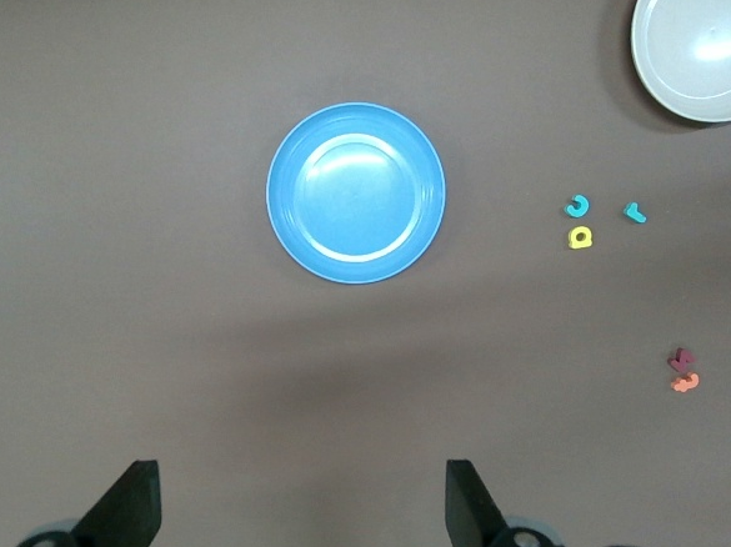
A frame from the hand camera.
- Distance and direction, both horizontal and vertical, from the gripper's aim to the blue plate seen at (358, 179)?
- right 0.036 meters, then up 0.151 meters
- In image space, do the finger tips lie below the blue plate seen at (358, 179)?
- yes
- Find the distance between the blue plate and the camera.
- 0.551 meters
